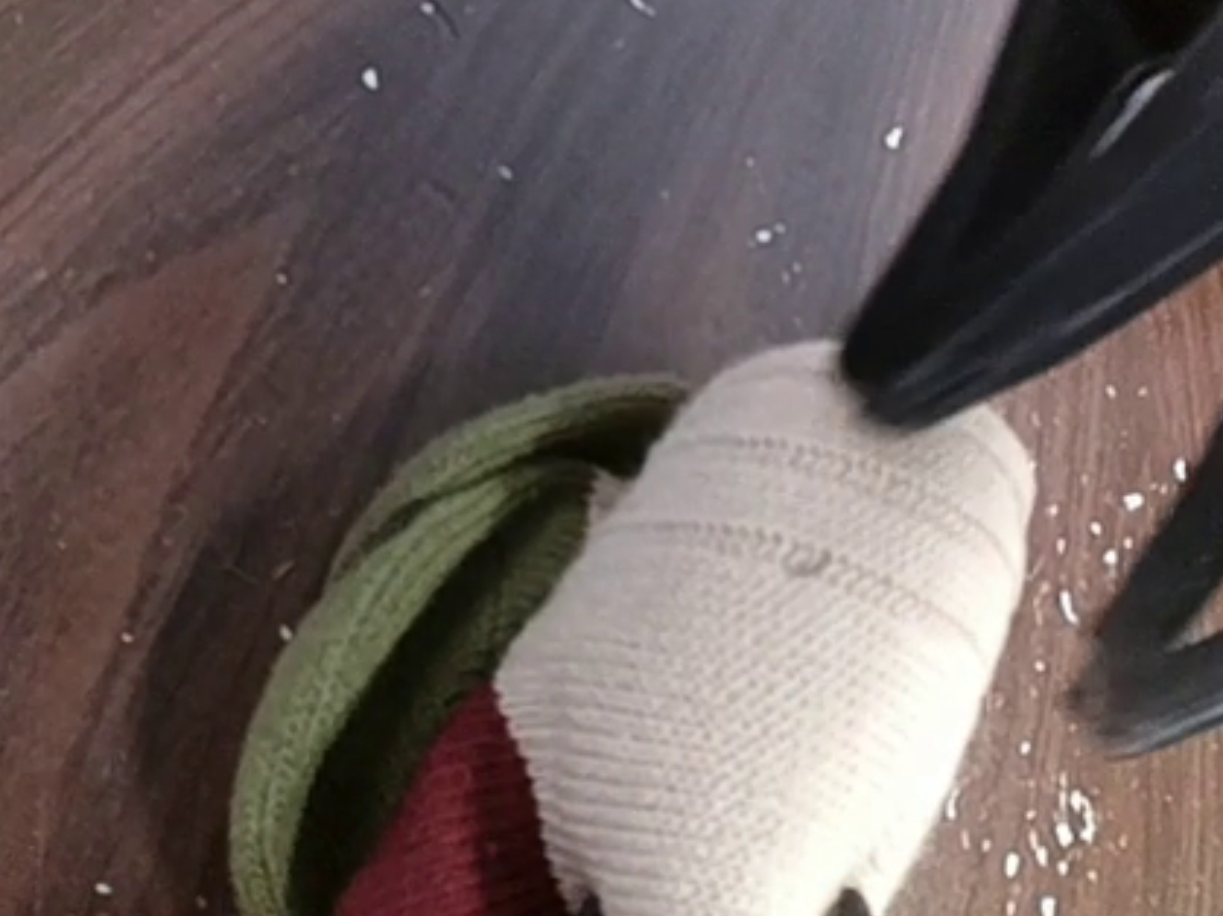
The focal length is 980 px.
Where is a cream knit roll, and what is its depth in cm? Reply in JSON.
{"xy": [745, 687], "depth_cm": 7.6}
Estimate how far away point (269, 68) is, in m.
0.116
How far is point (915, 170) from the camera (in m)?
0.197
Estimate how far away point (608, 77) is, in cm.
15.2
